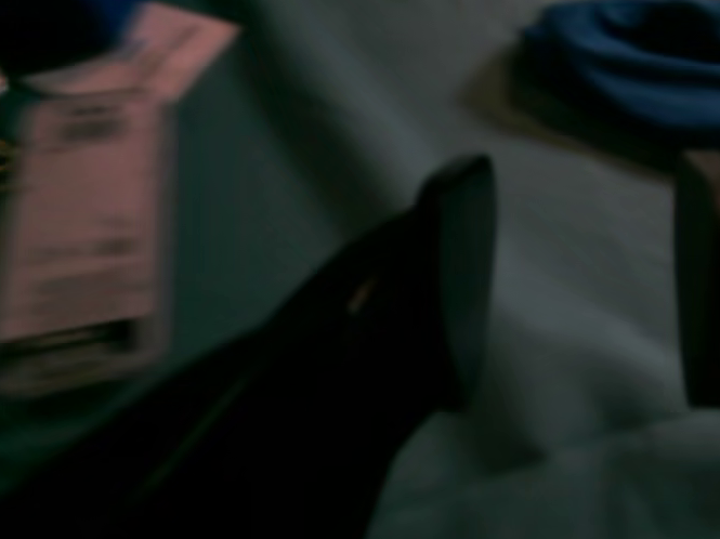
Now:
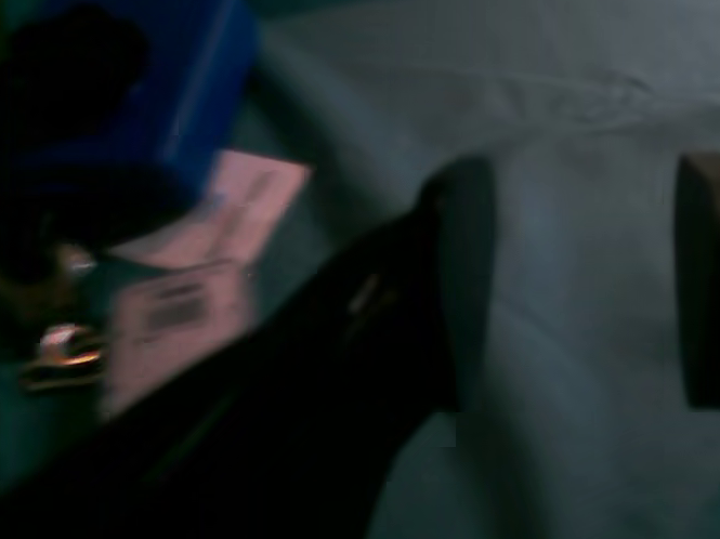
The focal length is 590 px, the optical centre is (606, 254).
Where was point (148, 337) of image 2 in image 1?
[60, 147]
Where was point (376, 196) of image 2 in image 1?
[302, 60]
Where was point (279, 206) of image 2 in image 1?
[203, 57]
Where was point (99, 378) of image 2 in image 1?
[7, 186]
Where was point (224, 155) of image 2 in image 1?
[148, 6]
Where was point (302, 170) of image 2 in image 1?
[229, 29]
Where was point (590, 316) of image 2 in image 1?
[501, 180]
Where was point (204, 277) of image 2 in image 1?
[120, 102]
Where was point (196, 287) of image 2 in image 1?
[112, 109]
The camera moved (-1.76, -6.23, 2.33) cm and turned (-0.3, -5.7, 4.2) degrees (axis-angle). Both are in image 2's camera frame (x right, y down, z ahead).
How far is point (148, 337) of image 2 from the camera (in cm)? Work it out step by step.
In image 1: (60, 147)
Lens distortion: too large to triangulate
Depth by eye ≈ 23.6 cm
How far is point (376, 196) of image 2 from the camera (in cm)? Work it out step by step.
In image 1: (302, 60)
Lens distortion: small
Without the rotation = (302, 60) rotated by (0.3, 5.7, -4.2) degrees = (360, 85)
Disparity in y = 85 - 196 = -111 px
Pixels from centre = 85 - 254 = -169 px
Depth = (focal length · move down - pixels from centre · move ahead) / disparity = (590 · (-6.23) - (-169) · 2.33) / (-111) = (-3675.7 - (-393.77)) / (-111) = -3281.93 / (-111) = 29.6 cm
